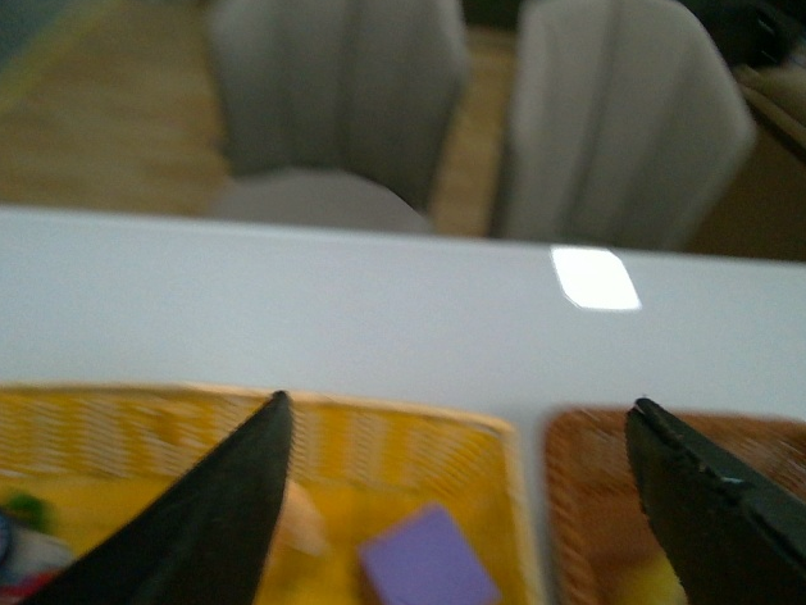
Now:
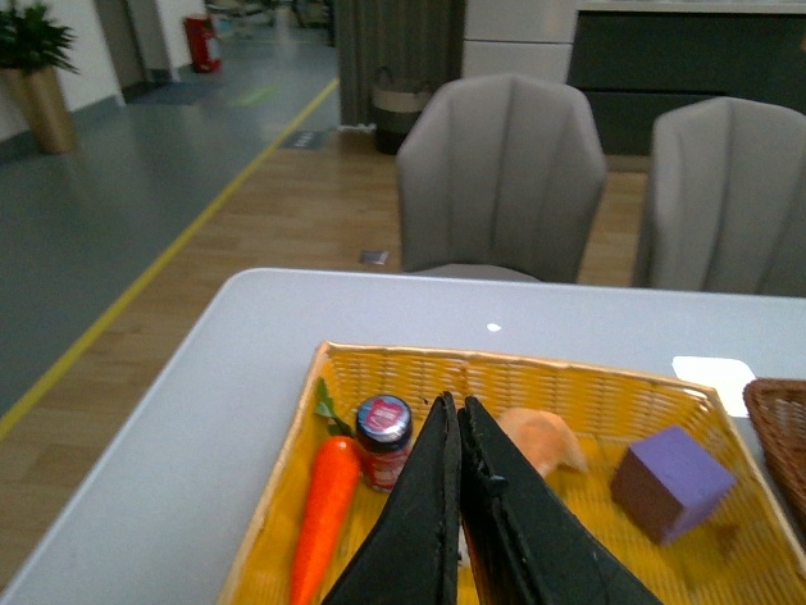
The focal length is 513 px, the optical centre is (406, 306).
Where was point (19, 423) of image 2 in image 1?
out of view
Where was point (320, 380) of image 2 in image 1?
out of view
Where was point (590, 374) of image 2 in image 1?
[346, 412]
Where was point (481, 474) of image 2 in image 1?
on the gripper
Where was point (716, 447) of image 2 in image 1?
[496, 518]
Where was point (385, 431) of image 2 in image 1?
out of view
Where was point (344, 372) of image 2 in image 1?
out of view
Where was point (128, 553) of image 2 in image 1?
out of view
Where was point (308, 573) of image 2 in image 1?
out of view
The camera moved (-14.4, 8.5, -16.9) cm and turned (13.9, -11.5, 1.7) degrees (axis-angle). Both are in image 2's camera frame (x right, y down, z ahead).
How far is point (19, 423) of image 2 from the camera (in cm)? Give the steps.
In image 1: out of view, so can't triangulate
Depth by eye ≈ 146.2 cm
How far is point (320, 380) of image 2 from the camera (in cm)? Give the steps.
In image 1: out of view, so can't triangulate
Depth by eye ≈ 46.8 cm
